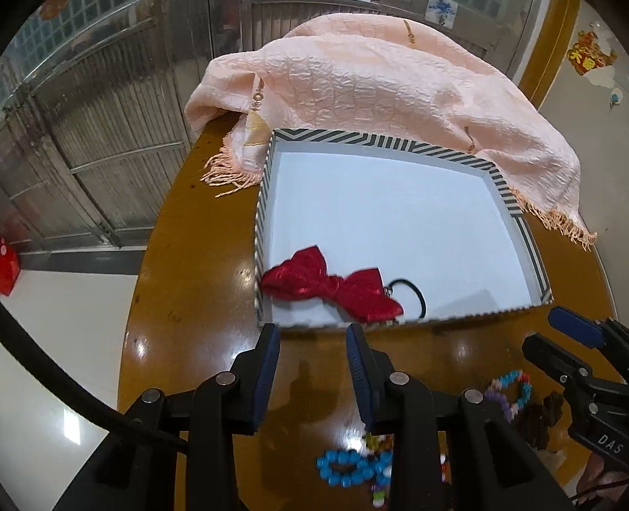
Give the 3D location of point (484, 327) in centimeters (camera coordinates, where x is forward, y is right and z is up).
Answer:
(21.3, 17.8, -7.3)

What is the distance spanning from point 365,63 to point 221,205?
0.855ft

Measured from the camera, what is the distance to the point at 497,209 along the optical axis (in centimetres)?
29.7

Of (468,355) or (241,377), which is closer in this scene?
(241,377)

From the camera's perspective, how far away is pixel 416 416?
5.6cm

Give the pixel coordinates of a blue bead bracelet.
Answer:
[347,469]

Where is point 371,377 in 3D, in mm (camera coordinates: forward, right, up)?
(78, 20, -42)

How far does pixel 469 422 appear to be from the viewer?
2.01 inches

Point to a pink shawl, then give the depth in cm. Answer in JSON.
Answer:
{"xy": [375, 81], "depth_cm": 26.1}

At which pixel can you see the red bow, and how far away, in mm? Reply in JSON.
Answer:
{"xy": [330, 284], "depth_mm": 199}

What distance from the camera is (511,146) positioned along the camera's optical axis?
30.1cm

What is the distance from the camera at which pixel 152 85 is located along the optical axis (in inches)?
18.43

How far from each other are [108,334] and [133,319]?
3.688ft

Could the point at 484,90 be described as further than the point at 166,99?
No

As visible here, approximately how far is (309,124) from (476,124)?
27.1 centimetres

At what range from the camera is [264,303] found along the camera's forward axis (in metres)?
0.201

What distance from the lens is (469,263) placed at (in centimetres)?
24.6

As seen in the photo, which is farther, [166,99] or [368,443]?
[166,99]

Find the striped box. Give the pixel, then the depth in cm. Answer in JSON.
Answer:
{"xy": [396, 140], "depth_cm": 28.6}

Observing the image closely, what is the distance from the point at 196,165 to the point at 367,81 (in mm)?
248

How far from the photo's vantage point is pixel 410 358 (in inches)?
7.71
